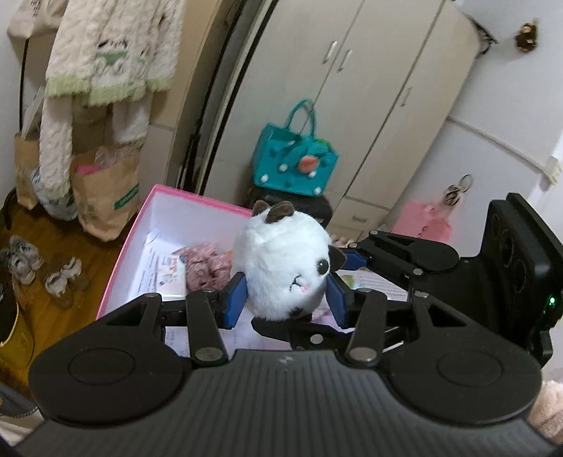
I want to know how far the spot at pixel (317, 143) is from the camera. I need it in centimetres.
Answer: About 98.7 centimetres.
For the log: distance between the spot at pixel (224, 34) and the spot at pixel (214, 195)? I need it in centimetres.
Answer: I get 78.1 centimetres.
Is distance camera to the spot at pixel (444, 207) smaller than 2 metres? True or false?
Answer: True
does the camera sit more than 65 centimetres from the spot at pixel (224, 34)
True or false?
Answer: True
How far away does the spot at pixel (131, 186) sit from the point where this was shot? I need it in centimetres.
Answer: 97.7 centimetres or so.
